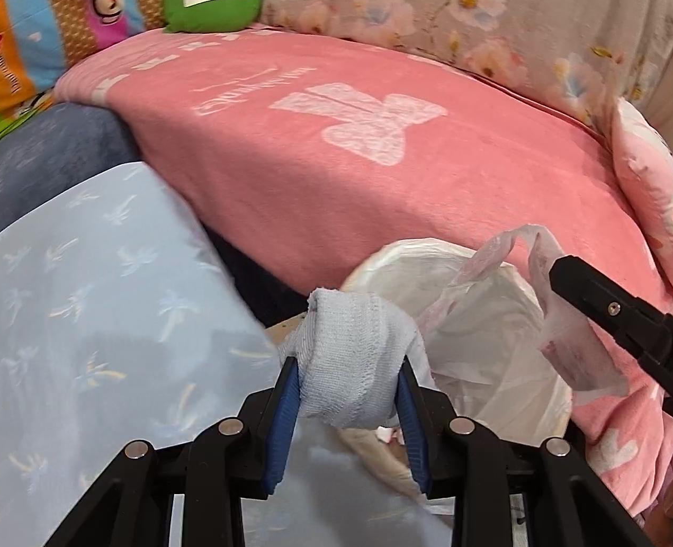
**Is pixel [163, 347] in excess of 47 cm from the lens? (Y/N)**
N.

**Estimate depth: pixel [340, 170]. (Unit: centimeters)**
35.9 cm.

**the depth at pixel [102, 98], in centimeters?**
50.4 cm.

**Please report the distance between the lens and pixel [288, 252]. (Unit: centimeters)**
47.0 cm.

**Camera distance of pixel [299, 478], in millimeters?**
190 mm.

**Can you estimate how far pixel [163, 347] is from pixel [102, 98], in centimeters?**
64.2 cm.

